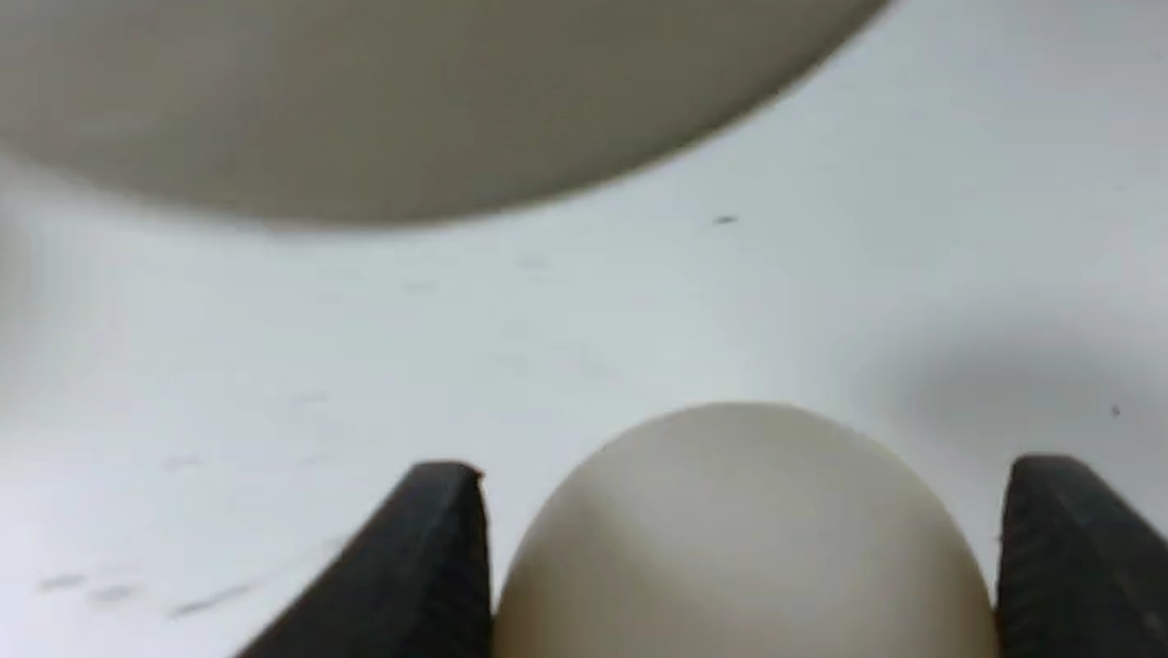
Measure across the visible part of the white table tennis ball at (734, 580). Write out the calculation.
True span ≈ 3.5 cm
Opposite edges: (508, 580), (983, 580)
Span in the image = 983 − 508 = 475 px
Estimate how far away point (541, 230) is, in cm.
15.7
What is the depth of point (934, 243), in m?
0.156
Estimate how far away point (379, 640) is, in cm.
8.8
